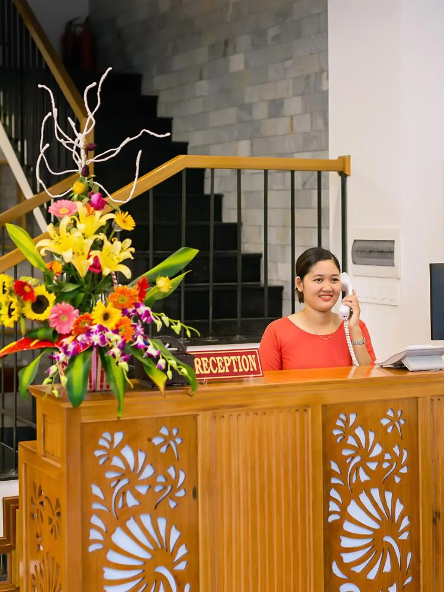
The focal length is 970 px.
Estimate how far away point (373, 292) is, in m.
4.688
